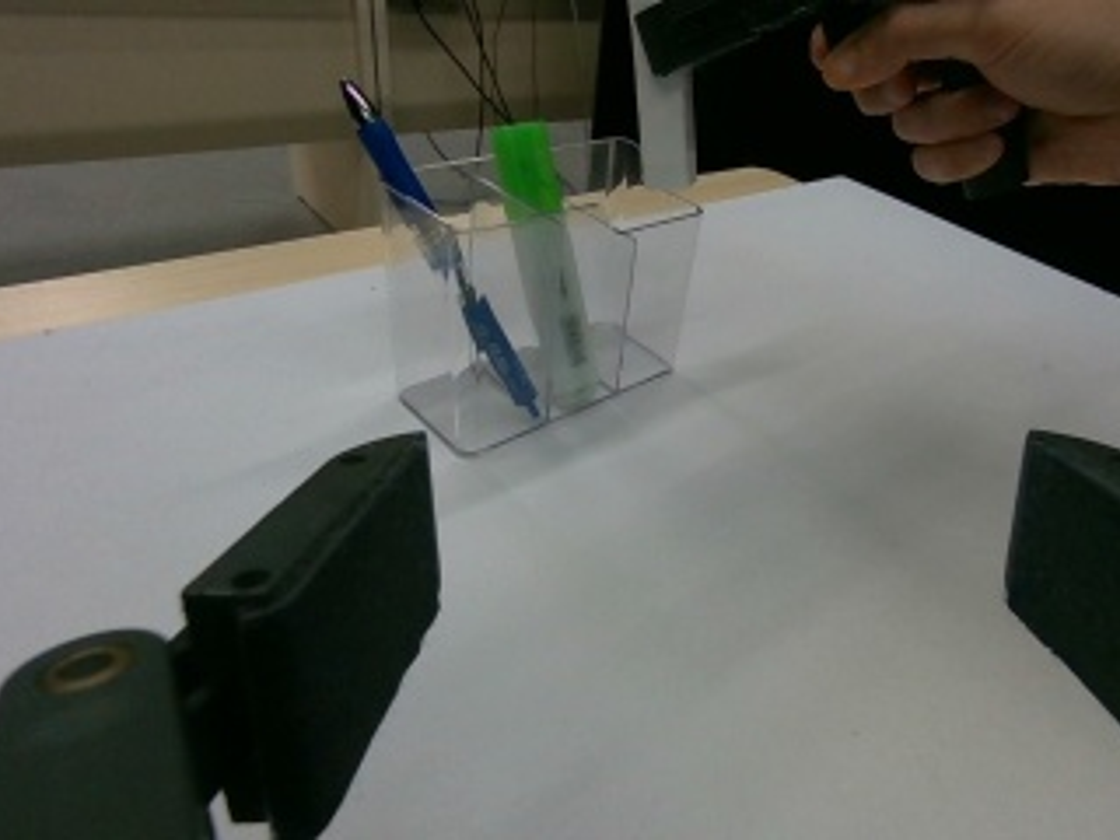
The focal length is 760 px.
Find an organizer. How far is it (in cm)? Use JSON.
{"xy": [481, 250], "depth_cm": 26.4}
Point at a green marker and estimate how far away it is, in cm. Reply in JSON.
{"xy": [523, 145], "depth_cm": 30.9}
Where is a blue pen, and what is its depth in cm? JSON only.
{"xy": [372, 131], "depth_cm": 27.2}
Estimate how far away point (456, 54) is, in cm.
163.7
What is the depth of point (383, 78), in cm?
157.2
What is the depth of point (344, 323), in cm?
38.6
